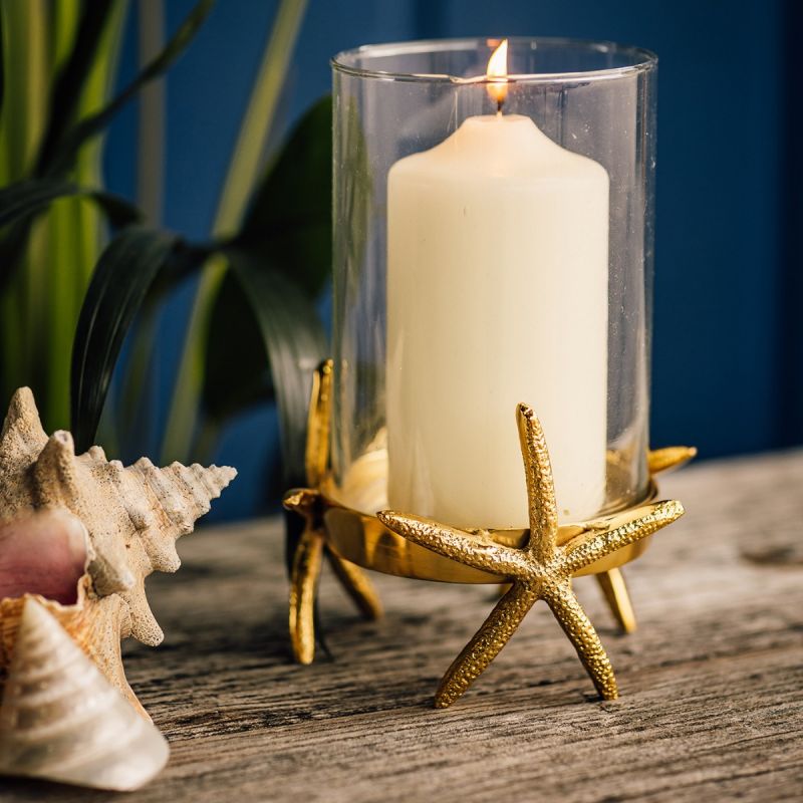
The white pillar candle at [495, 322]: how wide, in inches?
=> Around 2.6 inches.
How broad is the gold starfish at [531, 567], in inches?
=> Around 3.5 inches.
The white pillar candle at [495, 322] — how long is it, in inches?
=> Around 5.0 inches.
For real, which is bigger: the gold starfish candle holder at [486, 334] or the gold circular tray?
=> The gold starfish candle holder.
